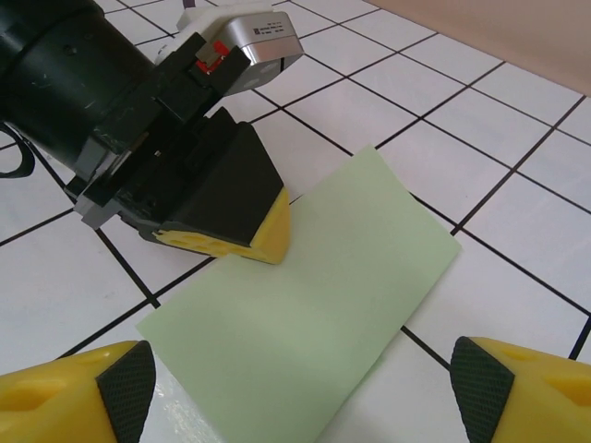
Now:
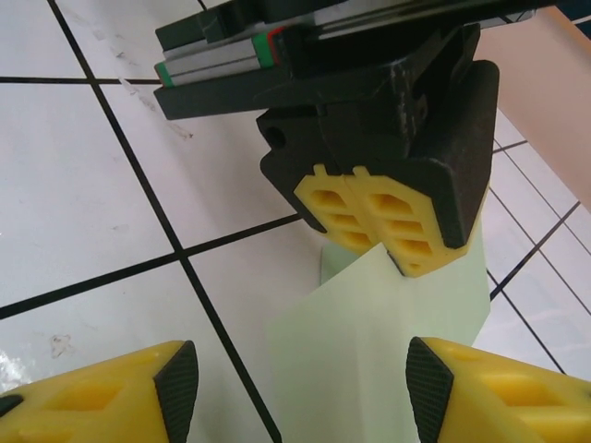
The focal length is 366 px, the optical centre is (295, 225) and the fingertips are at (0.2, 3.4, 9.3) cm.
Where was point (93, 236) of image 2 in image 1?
[94, 305]
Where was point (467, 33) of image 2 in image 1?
[200, 129]
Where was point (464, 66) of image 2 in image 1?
[202, 148]
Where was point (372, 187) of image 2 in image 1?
[177, 235]
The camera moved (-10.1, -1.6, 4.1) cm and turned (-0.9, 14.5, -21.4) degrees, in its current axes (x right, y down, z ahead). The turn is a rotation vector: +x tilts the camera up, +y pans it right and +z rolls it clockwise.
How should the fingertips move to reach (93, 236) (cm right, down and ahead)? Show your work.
Match in image 1: (94, 305)
Lens distortion: small
Corrected for the turn = (94, 305) rotated by (0.9, -14.5, 21.4) degrees = (-66, 201)
Shift in x = -66 − 93 = -159 px
Pixels from centre = -66 − 295 = -361 px
Depth = (focal length × move right − pixels from centre × move ahead) / shift = (366 × (-10.1) − (-361) × 4.1) / (-159) = (-3696.6 − (-1480.1)) / (-159) = -2216.5 / (-159) = 13.9 cm
Right of the camera = (x − centre x) × depth / focal length = (93 − 295) × 13.9 / 366 = -7.7 cm
Down from the camera = (y − centre y) × depth / focal length = (236 − 225) × 13.9 / 366 = 0.4 cm
Offset = (right, down, depth) − fingertips = (-7.7, 0.4, 13.9) − (0.2, 3.4, 9.3) = (-7.9, -3.0, 4.6) cm
If I closed now, would that point be between the fingertips? no
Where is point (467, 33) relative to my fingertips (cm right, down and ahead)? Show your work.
Match in image 1: (200, 129)
Lens distortion: small
Corrected for the turn = (200, 129) rotated by (0.9, -14.5, 21.4) degrees = (143, 65)
Shift in x = 143 − 467 = -324 px
Pixels from centre = 143 − 295 = -152 px
Depth = (focal length × move right − pixels from centre × move ahead) / shift = (366 × (-10.1) − (-152) × 4.1) / (-324) = (-3696.6 − (-623.2)) / (-324) = -3073.4 / (-324) = 9.5 cm
Right of the camera = (x − centre x) × depth / focal length = (467 − 295) × 9.5 / 366 = 4.5 cm
Down from the camera = (y − centre y) × depth / focal length = (33 − 225) × 9.5 / 366 = -5.0 cm
Offset = (right, down, depth) − fingertips = (4.5, -5.0, 9.5) − (0.2, 3.4, 9.3) = (4.3, -8.4, 0.2) cm
If I closed now, would that point be between the fingertips? no
